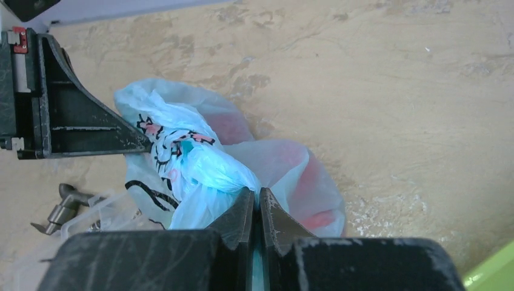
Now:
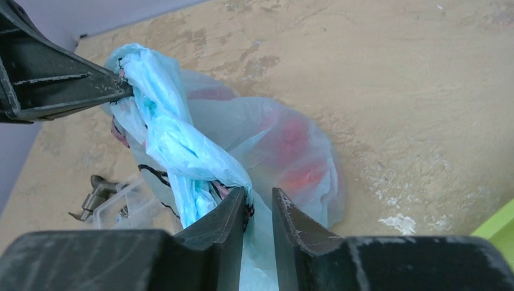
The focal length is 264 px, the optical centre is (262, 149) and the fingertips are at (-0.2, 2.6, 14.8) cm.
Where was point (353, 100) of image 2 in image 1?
[340, 132]
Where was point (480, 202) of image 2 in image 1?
[452, 246]
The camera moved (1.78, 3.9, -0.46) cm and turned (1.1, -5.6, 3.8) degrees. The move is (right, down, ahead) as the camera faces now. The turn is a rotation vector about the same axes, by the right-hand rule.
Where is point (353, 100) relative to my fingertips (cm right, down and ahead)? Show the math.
Match in image 1: (340, 132)
Lens distortion: small
Corrected for the turn = (340, 132) rotated by (-1.1, 5.6, -3.8) degrees = (368, 130)
Shift in y = 130 − 100 = 30 px
Pixels from centre = 130 − 149 = -19 px
Depth = (focal length × move down − pixels from centre × move ahead) / shift = (264 × 3.9 − (-19) × (-0.46)) / 30 = (1029.6 − 8.74) / 30 = 1020.86 / 30 = 34.0 cm
Right of the camera = (x − centre x) × depth / focal length = (353 − 262) × 34.0 / 264 = 11.7 cm
Down from the camera = (y − centre y) × depth / focal length = (100 − 149) × 34.0 / 264 = -6.3 cm
Offset = (right, down, depth) − fingertips = (11.7, -6.3, 34.0) − (-0.2, 2.6, 14.8) = (11.9, -8.9, 19.2) cm
Between the fingers? no
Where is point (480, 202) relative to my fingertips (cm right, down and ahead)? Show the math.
Match in image 1: (452, 246)
Lens distortion: small
Corrected for the turn = (452, 246) rotated by (-1.1, 5.6, -3.8) degrees = (503, 245)
Shift in y = 245 − 202 = 43 px
Pixels from centre = 245 − 149 = 96 px
Depth = (focal length × move down − pixels from centre × move ahead) / shift = (264 × 3.9 − 96 × (-0.46)) / 43 = (1029.6 − (-44.16)) / 43 = 1073.76 / 43 = 25.0 cm
Right of the camera ≈ 21.0 cm
Down from the camera ≈ 5.1 cm
Offset = (right, down, depth) − fingertips = (21.0, 5.1, 25.0) − (-0.2, 2.6, 14.8) = (21.2, 2.5, 10.2) cm
Between the fingers? no
